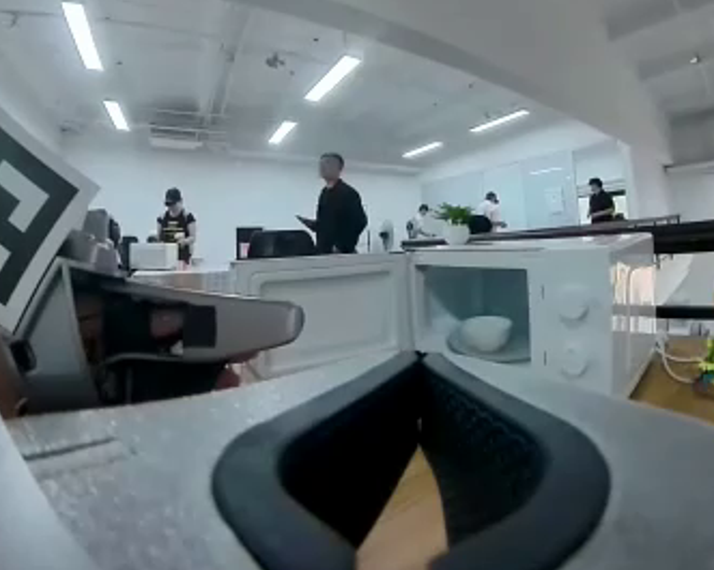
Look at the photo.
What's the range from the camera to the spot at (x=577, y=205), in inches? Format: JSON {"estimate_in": 160.4}
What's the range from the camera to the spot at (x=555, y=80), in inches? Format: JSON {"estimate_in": 79.5}
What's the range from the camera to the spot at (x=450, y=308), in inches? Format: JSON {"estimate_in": 30.8}
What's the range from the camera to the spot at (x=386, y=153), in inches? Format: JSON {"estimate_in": 214.8}
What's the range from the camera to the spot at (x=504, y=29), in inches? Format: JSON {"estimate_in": 66.1}
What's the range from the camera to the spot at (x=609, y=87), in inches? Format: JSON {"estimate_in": 99.6}
